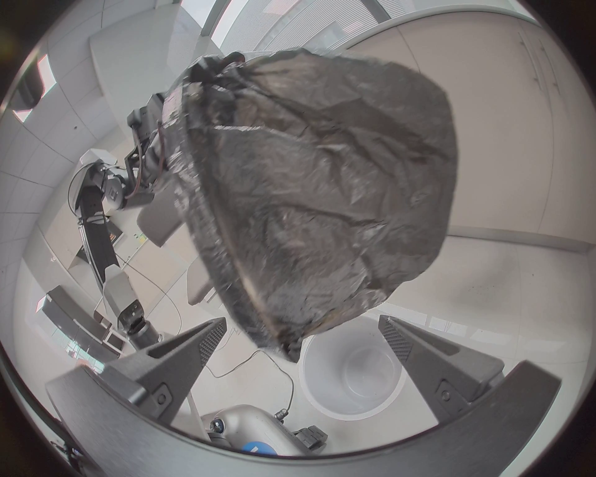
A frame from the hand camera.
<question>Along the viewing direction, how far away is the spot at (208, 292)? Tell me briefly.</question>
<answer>I'd estimate 429 millimeters.</answer>
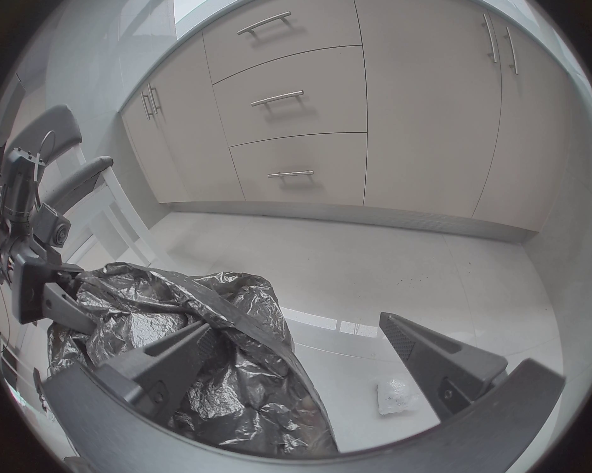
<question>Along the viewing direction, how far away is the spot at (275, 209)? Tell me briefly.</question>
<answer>I'd estimate 700 millimeters.</answer>
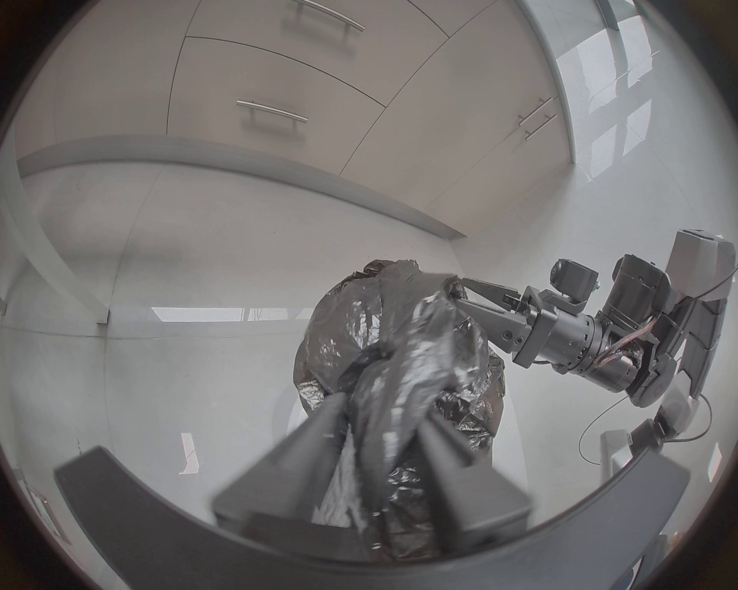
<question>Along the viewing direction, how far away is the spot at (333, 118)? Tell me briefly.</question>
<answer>I'd estimate 354 millimeters.</answer>
